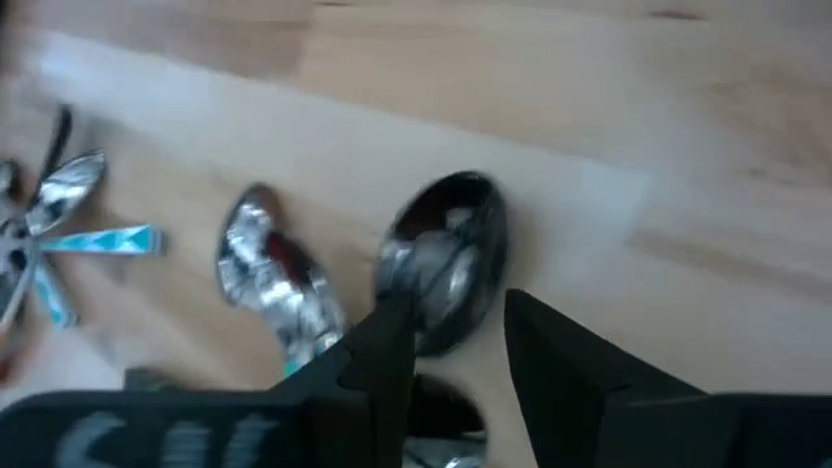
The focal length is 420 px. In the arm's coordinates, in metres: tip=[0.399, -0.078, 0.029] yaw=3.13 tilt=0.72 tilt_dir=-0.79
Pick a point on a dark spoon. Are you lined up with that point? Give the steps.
Dark spoon: pixel (442, 261)
Going straight down, the gripper lands at: (475, 307)
Error right in the picture ≈ -0.008 m
Error up in the picture ≈ 0.013 m
Picture right, in the arm's axes = (cos(yaw), sin(yaw)) = (cos(3.13), sin(3.13)) = (-1.000, 0.012)
Picture up, in the arm's axes = (-sin(yaw), cos(yaw)) = (-0.012, -1.000)
Move = error right × picture right + error up × picture up = -0.008 × (-1.000, 0.012) + 0.013 × (-0.012, -1.000) = (0.008, -0.013) m
Target = tip + move = (0.399, -0.078) + (0.008, -0.013) = (0.407, -0.091) m
Length of the move = √(0.008² + (-0.013)²) = 0.015 m
Lined up (within 0.02 m)? 0.015 < 0.02, so yes
